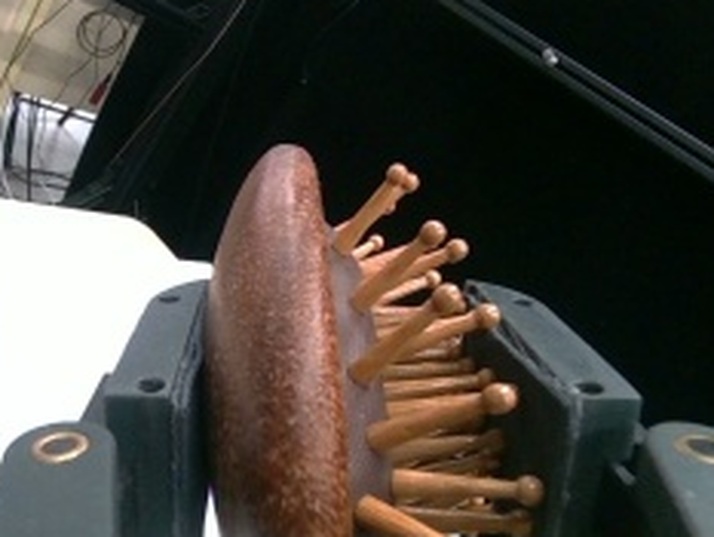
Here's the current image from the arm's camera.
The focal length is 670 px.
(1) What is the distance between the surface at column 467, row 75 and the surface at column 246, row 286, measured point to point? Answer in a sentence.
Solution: The real-world distance between the surface at column 467, row 75 and the surface at column 246, row 286 is approximately 132.1 cm.
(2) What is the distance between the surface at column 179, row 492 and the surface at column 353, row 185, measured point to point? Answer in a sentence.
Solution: The real-world distance between the surface at column 179, row 492 and the surface at column 353, row 185 is approximately 139.7 cm.
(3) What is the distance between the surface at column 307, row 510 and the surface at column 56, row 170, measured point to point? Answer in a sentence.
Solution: The real-world distance between the surface at column 307, row 510 and the surface at column 56, row 170 is approximately 218.4 cm.
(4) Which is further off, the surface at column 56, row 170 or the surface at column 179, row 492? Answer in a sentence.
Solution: Comparing how far the surface at column 56, row 170 and the surface at column 179, row 492 are from the camera, the farther is the surface at column 56, row 170.
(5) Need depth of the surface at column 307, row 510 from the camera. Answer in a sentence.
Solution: The camera is separated from the surface at column 307, row 510 by 7.0 cm.
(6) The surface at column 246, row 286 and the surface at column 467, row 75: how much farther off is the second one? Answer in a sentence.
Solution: Depth-wise, the surface at column 467, row 75 exceeds the surface at column 246, row 286 by 124.7 cm.
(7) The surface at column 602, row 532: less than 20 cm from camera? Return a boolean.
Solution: true
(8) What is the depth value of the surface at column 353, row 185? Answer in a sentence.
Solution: From the viewpoint of this photo, the surface at column 353, row 185 is 146.1 cm away.
